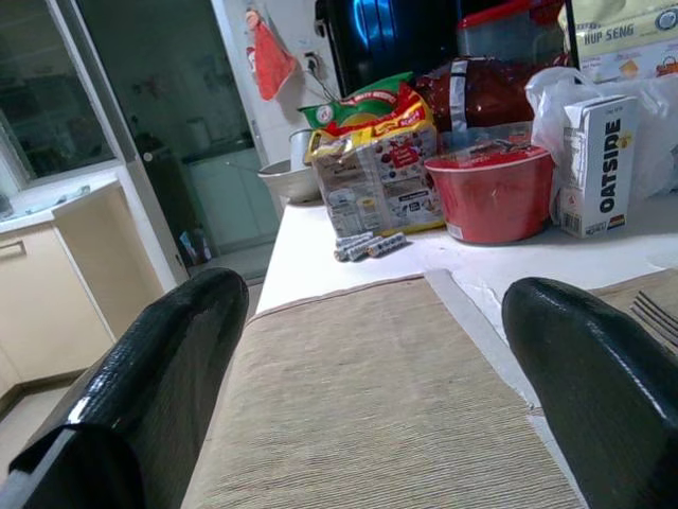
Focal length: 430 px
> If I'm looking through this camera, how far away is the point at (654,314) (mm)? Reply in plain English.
The camera's distance to the point at (654,314) comes out to 271 millimeters.
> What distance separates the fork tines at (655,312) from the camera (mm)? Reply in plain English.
The distance between the lens and the fork tines at (655,312) is 272 millimeters.
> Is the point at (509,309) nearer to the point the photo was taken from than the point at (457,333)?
yes
